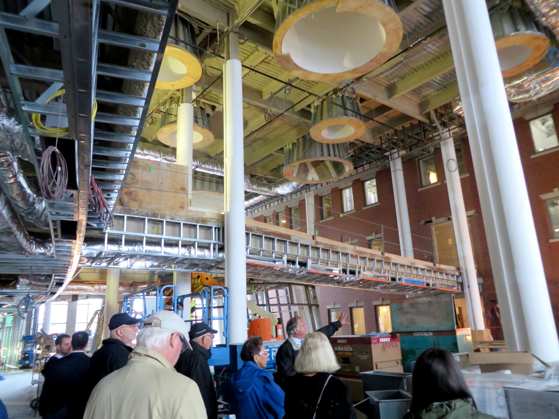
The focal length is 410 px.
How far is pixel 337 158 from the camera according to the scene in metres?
15.0

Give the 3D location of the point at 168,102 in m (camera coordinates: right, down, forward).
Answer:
(-4.19, -4.03, 15.34)

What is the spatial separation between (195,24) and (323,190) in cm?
1442

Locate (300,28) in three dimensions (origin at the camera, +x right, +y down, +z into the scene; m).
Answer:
(0.47, -4.09, 9.20)

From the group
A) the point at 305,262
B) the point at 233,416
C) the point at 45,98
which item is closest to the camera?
the point at 45,98

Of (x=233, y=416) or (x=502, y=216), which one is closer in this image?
(x=233, y=416)

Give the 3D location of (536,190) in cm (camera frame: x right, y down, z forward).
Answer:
(1001, -74, 1591)

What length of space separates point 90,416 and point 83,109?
2039mm

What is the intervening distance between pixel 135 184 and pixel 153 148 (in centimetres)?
1001

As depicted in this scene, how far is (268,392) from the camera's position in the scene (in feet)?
12.4

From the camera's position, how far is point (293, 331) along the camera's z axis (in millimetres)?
5094

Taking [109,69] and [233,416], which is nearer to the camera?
[109,69]

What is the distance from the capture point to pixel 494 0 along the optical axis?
36.5 ft

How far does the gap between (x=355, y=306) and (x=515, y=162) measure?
641 inches

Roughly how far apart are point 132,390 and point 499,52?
12635 millimetres

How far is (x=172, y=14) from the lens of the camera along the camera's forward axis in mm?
2881

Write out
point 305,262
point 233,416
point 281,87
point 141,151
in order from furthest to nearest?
1. point 141,151
2. point 281,87
3. point 305,262
4. point 233,416

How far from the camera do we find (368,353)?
607 centimetres

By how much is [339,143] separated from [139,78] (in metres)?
12.6

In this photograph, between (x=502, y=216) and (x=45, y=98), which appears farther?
(x=502, y=216)

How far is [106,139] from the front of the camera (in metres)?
4.27

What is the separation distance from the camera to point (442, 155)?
1791 cm

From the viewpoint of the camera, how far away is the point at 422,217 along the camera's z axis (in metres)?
19.3
